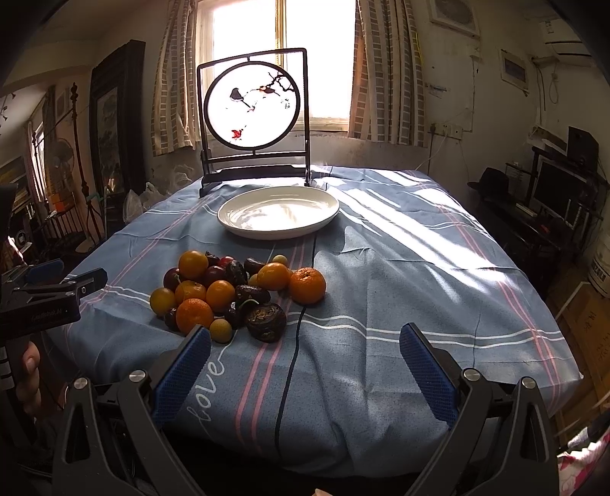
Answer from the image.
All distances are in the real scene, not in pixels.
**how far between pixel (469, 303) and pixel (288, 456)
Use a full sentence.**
Measured in 3D, the distance from pixel (469, 303) to pixel (288, 456) is 28.3 cm.

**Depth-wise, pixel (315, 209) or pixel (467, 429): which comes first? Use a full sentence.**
Of pixel (315, 209) and pixel (467, 429), the lower depth value goes to pixel (467, 429).

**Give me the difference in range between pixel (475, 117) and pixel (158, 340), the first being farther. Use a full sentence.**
The depth of pixel (475, 117) exceeds that of pixel (158, 340) by 77.2 cm.

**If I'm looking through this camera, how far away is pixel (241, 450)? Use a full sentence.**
Seen from the camera, pixel (241, 450) lies at a depth of 15.2 cm.

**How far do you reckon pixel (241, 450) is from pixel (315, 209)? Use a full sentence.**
The segment joining pixel (241, 450) and pixel (315, 209) has a length of 46.7 cm.

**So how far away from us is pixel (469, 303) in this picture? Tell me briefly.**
Looking through the camera, pixel (469, 303) is about 26.0 cm away.

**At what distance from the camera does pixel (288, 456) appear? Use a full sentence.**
Relative to the camera, pixel (288, 456) sits at a depth of 14.6 cm.

